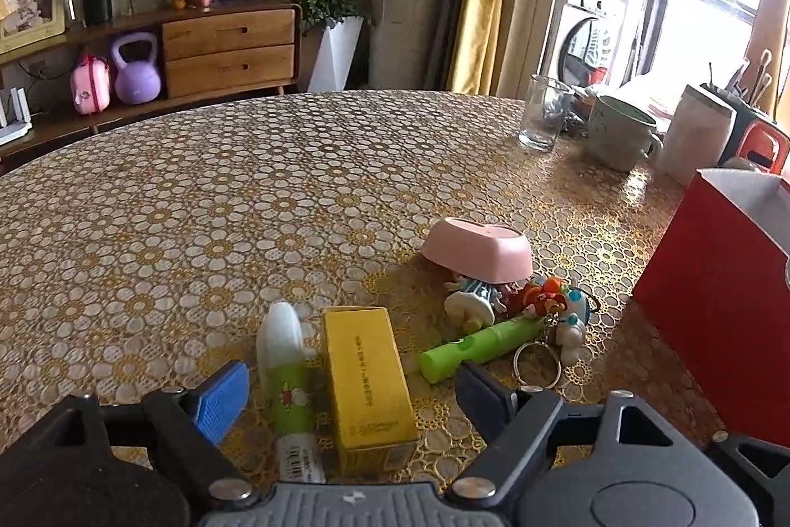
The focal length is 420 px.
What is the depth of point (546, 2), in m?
1.295
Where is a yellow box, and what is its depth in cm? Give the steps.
Location: (366, 381)
Opposite edges: (331, 394), (407, 385)
Apparent span = √((407 − 331)² + (394 − 385)²) = 77 px
True span ≈ 3.1 cm
Distance from the camera = focal length × true span ÷ apparent span = 420 × 3.1 ÷ 77 = 16.9 cm
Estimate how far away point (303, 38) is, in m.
1.423
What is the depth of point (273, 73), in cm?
143.9
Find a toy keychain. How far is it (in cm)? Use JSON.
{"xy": [552, 310], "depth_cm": 21.0}
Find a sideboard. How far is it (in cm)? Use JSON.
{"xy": [230, 49], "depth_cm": 129.7}
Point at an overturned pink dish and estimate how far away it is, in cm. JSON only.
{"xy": [479, 249], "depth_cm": 22.8}
